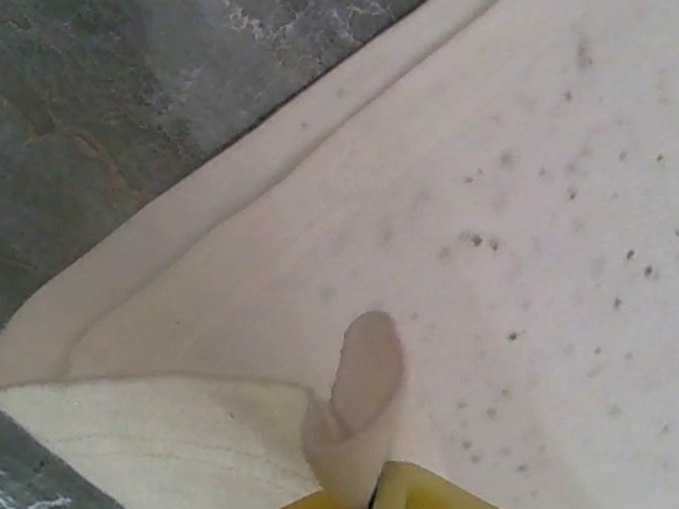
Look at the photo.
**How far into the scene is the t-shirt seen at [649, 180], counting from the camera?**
8.4 in

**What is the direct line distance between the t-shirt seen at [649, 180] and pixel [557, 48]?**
2.1 in

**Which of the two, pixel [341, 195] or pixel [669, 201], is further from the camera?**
pixel [669, 201]

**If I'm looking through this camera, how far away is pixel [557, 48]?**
7.5 in

